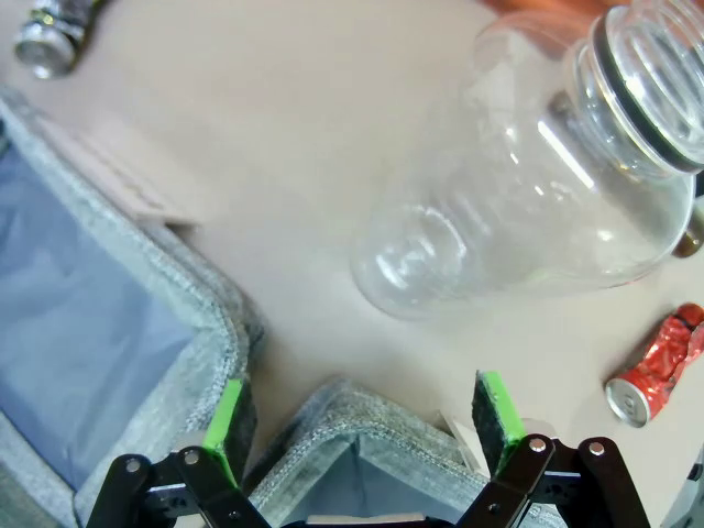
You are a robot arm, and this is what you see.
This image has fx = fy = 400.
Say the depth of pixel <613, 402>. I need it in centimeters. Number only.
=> 27.7
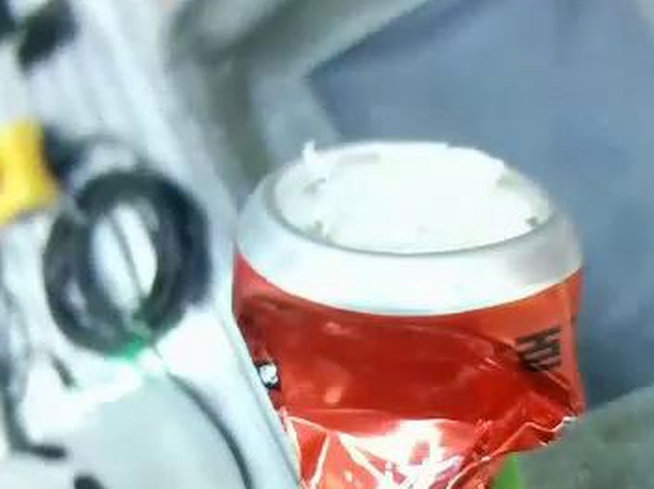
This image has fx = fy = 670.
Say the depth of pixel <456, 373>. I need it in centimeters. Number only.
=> 10.0
